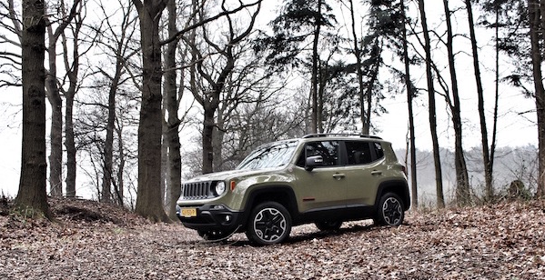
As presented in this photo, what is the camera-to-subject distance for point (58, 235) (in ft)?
33.1

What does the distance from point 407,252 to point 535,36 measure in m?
10.8

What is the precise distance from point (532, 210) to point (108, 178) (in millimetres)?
18963

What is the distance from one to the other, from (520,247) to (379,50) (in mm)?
19090

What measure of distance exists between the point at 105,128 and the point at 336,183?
45.2 feet

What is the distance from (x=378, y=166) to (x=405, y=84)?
13479 millimetres

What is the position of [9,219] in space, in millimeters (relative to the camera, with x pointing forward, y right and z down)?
(10023, -5174, 1567)

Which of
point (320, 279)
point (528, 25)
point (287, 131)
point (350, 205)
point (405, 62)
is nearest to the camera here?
point (320, 279)

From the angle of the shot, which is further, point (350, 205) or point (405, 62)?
point (405, 62)

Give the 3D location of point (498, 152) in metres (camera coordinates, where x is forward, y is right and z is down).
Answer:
(22.71, 10.06, 0.55)

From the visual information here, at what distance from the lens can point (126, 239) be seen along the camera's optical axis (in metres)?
10.2

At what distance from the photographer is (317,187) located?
30.6 ft

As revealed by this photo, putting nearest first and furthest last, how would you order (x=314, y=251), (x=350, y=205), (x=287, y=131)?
1. (x=314, y=251)
2. (x=350, y=205)
3. (x=287, y=131)

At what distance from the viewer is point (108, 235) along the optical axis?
35.3ft

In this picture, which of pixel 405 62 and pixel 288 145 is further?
pixel 405 62

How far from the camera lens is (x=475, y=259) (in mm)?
5724

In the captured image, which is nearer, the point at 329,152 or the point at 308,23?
the point at 329,152

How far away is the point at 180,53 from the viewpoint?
25192mm

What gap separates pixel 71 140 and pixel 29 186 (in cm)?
1079

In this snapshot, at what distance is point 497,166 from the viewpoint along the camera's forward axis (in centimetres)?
2383

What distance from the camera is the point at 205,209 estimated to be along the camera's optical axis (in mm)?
8536

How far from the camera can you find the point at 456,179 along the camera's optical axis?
17505 mm

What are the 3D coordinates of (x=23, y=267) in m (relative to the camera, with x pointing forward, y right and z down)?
(6.72, -3.29, 1.69)
